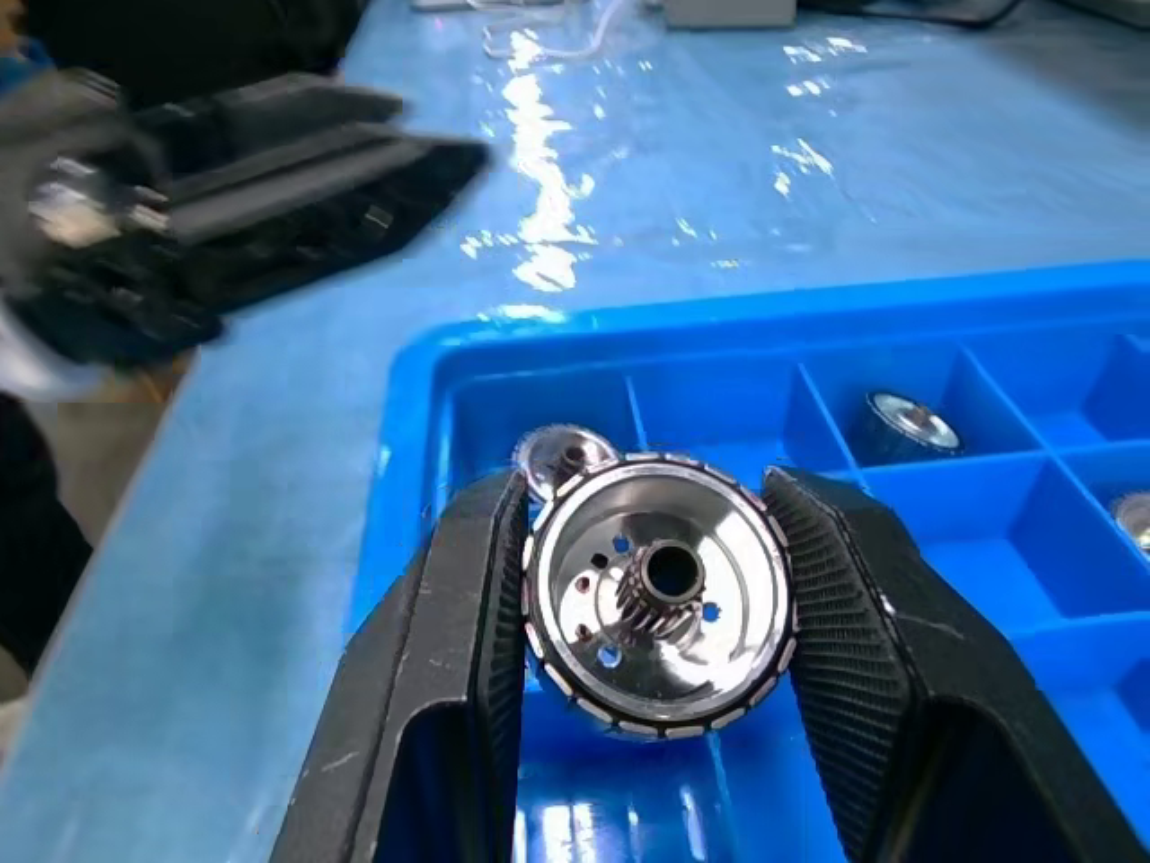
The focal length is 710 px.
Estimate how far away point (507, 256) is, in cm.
36.5
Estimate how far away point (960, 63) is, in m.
0.57
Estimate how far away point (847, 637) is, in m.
0.07
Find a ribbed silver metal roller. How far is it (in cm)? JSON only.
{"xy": [660, 624], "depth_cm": 8.2}
